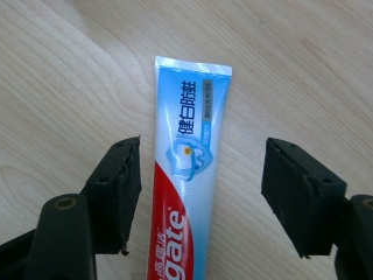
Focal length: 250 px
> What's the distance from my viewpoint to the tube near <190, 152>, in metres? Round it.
Roughly 0.17 metres
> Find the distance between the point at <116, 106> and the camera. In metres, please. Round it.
Roughly 0.19 metres
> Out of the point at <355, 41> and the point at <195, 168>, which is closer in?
The point at <195, 168>
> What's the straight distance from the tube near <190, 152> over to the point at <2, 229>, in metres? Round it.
Roughly 0.15 metres
